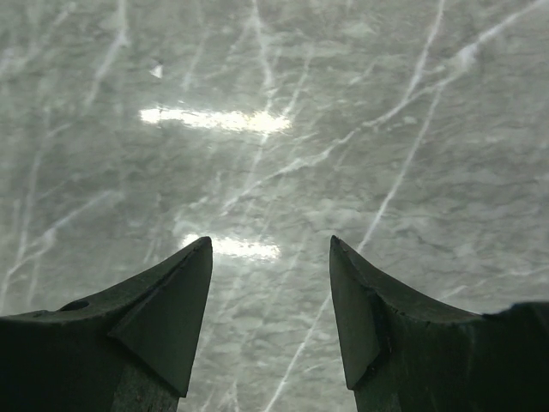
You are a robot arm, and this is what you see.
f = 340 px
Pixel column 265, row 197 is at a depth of 274 mm.
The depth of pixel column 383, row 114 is 249 mm.
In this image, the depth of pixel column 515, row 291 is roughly 253 mm.
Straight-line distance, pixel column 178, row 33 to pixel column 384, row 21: 158 mm.
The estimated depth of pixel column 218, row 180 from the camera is 279 mm.
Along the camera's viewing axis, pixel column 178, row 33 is 265 mm out.
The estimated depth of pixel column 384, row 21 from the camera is 239 mm.
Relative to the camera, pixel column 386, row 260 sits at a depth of 266 mm.
